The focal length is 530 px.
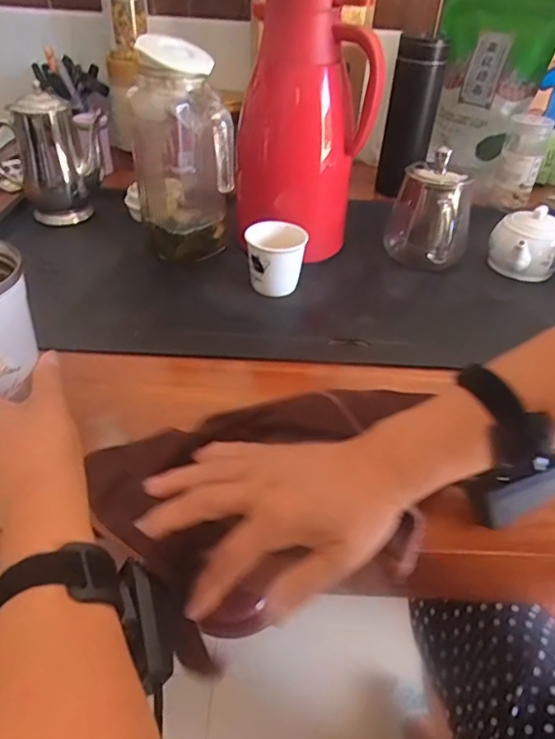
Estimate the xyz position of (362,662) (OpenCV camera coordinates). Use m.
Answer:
(0.142, 0.490, 0.882)

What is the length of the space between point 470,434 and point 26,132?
0.591 m

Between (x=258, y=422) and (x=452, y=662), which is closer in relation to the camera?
(x=258, y=422)

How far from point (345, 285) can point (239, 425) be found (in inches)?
10.02

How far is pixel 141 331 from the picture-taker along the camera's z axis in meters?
0.508

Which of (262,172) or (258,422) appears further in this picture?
(262,172)

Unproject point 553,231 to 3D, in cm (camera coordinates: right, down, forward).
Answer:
(29.3, -14.6, 56.0)

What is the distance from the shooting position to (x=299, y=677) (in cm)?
86.6

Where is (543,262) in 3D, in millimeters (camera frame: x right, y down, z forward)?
(284, -114, 564)

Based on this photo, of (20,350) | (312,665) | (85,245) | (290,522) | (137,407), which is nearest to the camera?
(290,522)

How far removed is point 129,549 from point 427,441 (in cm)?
18.5

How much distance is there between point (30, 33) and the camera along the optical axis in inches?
27.70

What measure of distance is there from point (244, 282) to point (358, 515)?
0.325 meters

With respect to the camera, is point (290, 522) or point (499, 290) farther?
point (499, 290)

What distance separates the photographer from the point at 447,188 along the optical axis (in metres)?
0.544

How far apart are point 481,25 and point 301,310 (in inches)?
15.24

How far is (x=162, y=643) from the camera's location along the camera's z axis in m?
0.278

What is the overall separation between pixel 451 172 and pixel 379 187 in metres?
0.174

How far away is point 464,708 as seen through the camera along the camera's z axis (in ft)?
1.598

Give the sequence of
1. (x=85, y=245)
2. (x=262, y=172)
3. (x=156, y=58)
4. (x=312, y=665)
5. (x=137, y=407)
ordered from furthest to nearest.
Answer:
(x=312, y=665), (x=85, y=245), (x=262, y=172), (x=156, y=58), (x=137, y=407)

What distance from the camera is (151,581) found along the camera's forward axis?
299 mm

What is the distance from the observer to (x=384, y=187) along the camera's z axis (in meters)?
0.710

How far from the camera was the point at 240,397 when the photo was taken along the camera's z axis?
0.435m
